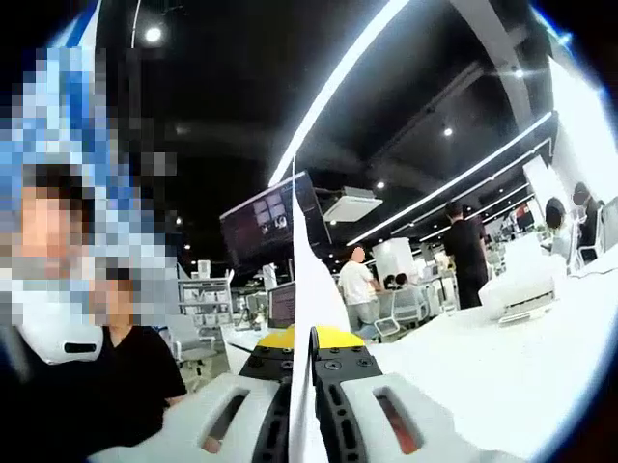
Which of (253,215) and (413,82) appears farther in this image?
(413,82)

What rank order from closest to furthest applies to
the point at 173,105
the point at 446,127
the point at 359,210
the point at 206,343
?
the point at 173,105
the point at 446,127
the point at 206,343
the point at 359,210

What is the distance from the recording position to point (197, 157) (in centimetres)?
236.9

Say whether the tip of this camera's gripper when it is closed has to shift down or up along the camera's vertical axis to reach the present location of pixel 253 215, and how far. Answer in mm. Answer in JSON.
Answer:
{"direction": "up", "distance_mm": 152}

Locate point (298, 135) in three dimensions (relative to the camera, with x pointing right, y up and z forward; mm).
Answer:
(-105, 984, 1848)

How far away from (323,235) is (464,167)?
4179mm

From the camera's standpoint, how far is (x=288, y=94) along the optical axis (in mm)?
1835

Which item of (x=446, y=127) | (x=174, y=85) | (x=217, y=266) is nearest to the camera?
(x=174, y=85)

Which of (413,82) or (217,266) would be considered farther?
(217,266)

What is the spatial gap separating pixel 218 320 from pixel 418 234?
6.22m

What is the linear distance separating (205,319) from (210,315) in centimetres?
18.0

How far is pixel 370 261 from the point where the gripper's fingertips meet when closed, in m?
5.84

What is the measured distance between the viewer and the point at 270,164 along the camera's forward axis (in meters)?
2.82

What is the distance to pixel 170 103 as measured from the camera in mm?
1504

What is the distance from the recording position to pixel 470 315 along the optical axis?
0.71 meters

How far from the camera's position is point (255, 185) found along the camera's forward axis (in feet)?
10.42

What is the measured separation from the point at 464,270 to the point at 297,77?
8.565 feet

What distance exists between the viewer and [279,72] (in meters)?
1.57

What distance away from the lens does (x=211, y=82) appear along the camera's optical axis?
147.6cm

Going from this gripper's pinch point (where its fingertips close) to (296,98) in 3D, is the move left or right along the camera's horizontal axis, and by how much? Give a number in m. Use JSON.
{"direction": "left", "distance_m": 0.152}

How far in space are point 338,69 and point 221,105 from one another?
135.9cm

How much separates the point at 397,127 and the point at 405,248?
3.99 meters

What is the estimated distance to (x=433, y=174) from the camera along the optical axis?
3.42 metres

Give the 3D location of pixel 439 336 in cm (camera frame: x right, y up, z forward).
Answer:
(55.0, -42.9, 65.1)

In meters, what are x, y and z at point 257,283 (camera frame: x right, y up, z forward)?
(-1.341, -1.246, 5.022)

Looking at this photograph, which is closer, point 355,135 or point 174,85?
point 174,85

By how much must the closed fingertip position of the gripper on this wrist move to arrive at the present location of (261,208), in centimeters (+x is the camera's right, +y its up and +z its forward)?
(-25.0, 18.3, 85.3)
